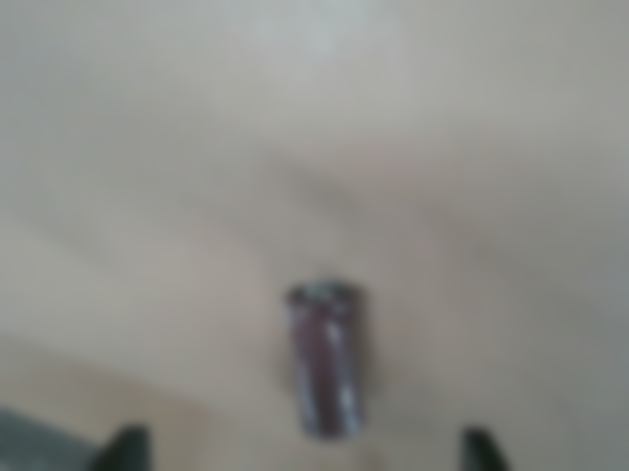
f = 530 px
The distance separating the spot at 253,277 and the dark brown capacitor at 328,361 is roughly 5 cm.
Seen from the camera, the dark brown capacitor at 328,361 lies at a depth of 21 cm.
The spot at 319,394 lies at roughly 21 cm from the camera.
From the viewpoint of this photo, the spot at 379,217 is 22 cm away.
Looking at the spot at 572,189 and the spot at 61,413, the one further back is the spot at 61,413.
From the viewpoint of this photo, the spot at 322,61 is 21 cm away.
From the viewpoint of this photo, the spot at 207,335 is 25 cm away.
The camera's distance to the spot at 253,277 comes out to 24 cm.
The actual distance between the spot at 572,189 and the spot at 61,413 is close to 27 cm.
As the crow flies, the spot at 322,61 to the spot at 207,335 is 13 cm.
